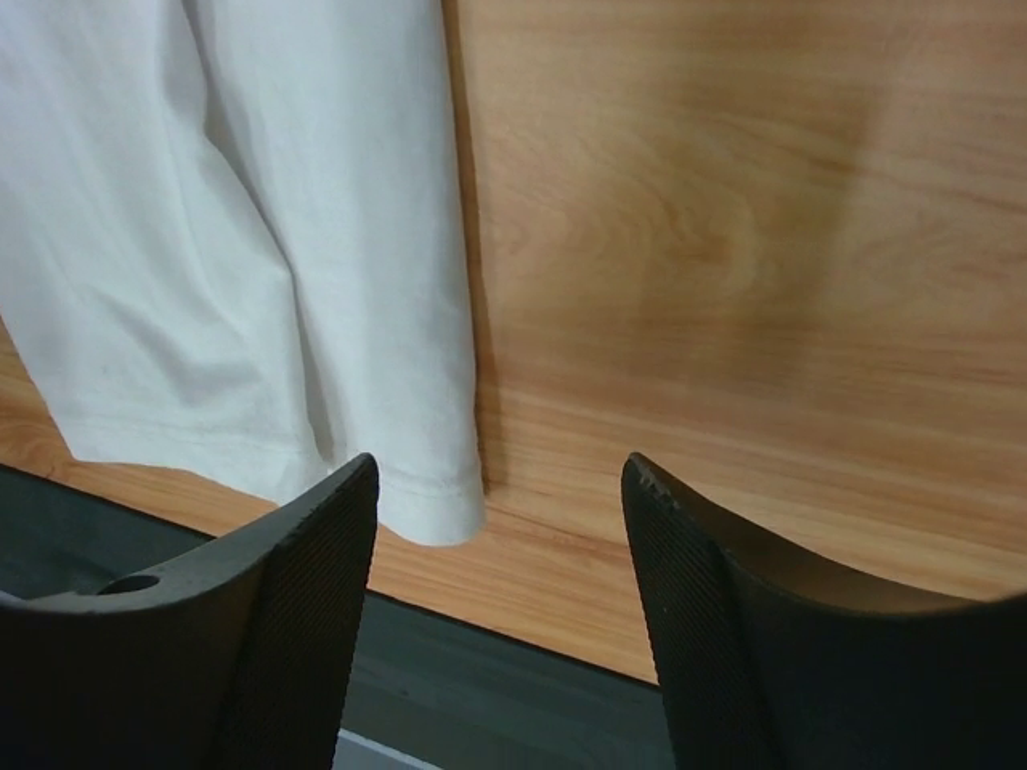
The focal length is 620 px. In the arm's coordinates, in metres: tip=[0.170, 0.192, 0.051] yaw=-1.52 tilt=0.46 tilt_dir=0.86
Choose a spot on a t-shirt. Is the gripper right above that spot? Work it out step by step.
T-shirt: at (241, 243)
Spot straight below the gripper: (549, 384)
Gap right in the image ≈ -0.092 m
Gap up in the image ≈ 0.035 m
Image right, in the arm's axes = (cos(yaw), sin(yaw)) = (cos(-1.52), sin(-1.52)) = (0.051, -0.999)
Image up, in the arm's axes = (-sin(yaw), cos(yaw)) = (0.999, 0.051)
Move = gap right * image right + gap up * image up = -0.092 * (0.051, -0.999) + 0.035 * (0.999, 0.051) = (0.030, 0.094) m
Goal = tip + move = (0.170, 0.192) + (0.030, 0.094) = (0.200, 0.286) m
Length of the move = sqrt(0.030^2 + 0.094^2) = 0.099 m
Lined up (within 0.02 m)? 0.099 >= 0.02, so no
